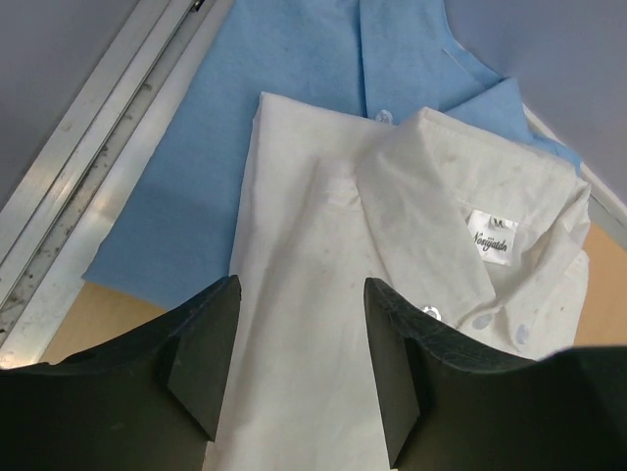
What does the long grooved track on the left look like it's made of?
Metal, possibly aluminium

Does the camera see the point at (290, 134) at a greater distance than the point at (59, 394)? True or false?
True.

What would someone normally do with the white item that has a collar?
Wear it as clothing

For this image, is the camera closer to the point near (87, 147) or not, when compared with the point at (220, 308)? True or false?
False.

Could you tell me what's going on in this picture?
A white collared garment lies on top of a blue one, with two dark gripper fingers in the foreground and a metal track off to the left.

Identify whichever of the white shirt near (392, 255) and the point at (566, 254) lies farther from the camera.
point at (566, 254)

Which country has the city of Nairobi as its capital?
Nairobi is the capital of Kenya.

